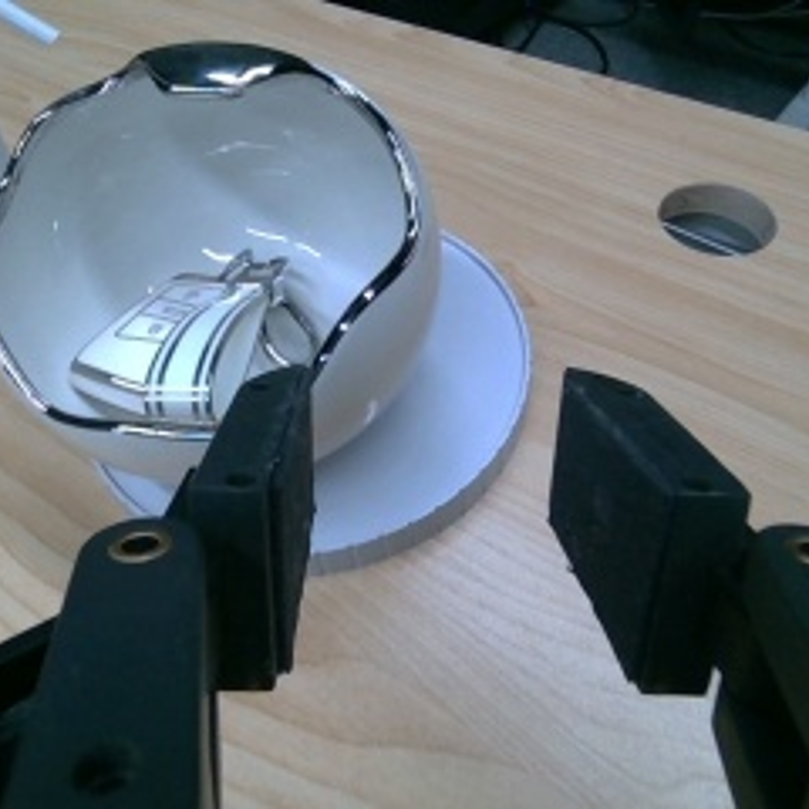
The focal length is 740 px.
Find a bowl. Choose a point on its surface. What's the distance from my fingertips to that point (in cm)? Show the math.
Where the fingertips would meet: pixel (434, 446), depth ≈ 11.2 cm
Bowl: pixel (207, 244), depth ≈ 26.9 cm
Forward = object depth - fingertip depth = 26.9 - 11.2 = 15.7 cm
Right of the fingertips ≈ -7.1 cm
Down from the fingertips ≈ -6.5 cm
Straight-line distance = √(forward² + right² + down²) = √(15.7² + (-7.1)² + (-6.5)²) = 18.4 cm
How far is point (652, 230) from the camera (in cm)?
32.1
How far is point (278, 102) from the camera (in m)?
0.219
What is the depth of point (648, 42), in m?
1.575
